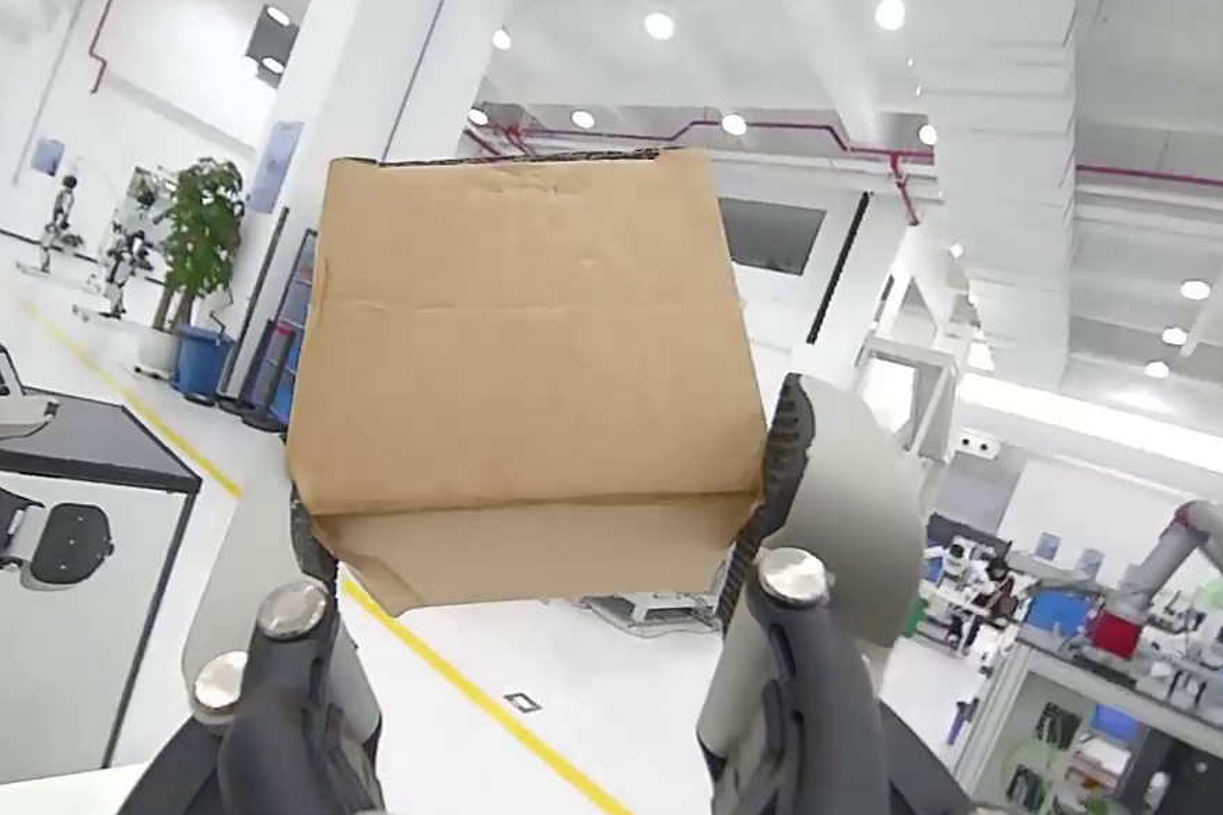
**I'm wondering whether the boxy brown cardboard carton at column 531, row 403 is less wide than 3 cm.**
Nope.

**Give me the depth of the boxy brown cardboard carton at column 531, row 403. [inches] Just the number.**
4.5

